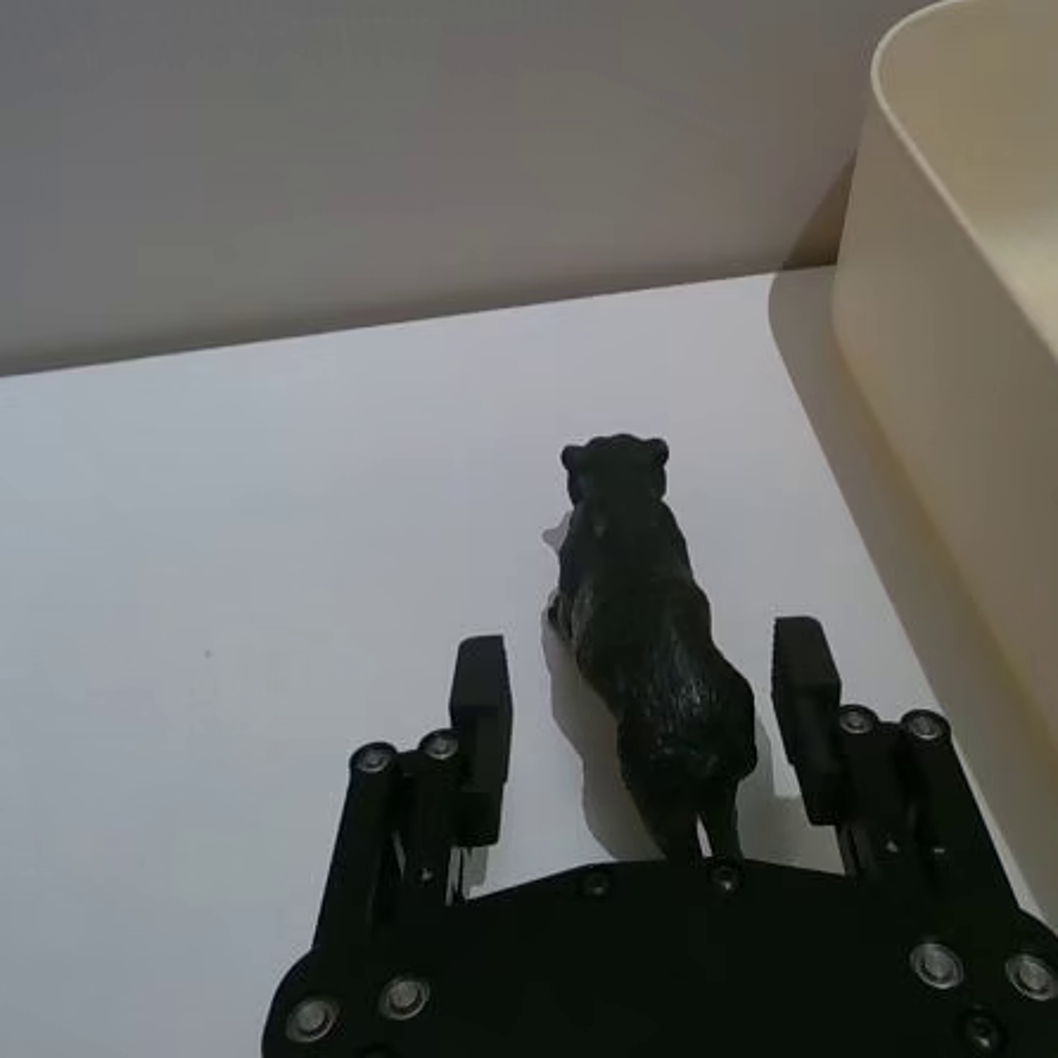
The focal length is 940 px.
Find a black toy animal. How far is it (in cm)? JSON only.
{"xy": [627, 608], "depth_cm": 17.1}
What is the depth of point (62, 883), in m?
0.166
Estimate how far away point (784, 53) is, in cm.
22.0
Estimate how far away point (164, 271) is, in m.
0.224
